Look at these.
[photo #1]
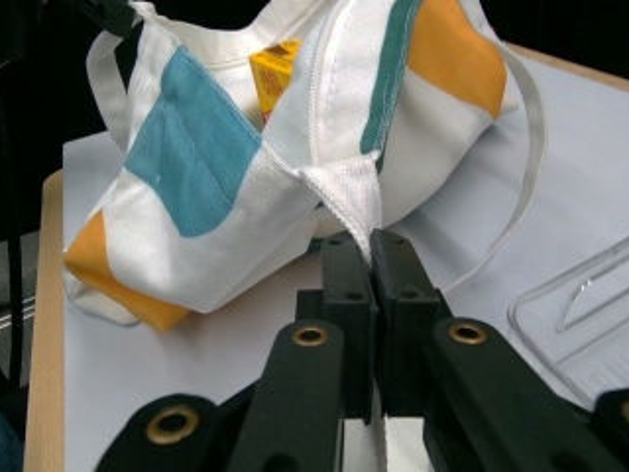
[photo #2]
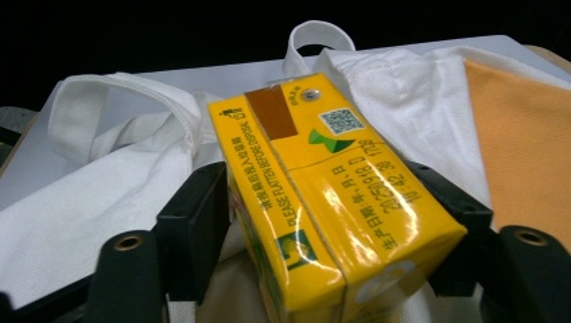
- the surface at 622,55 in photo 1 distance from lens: 131 centimeters
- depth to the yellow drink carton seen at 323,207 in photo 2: 5 centimeters
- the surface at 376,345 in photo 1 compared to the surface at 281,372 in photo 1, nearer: the surface at 281,372 in photo 1
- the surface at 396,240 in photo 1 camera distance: 10 centimeters
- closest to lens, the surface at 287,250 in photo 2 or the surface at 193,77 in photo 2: the surface at 287,250 in photo 2
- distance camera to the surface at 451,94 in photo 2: 13 centimeters
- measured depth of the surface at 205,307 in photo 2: 15 centimeters
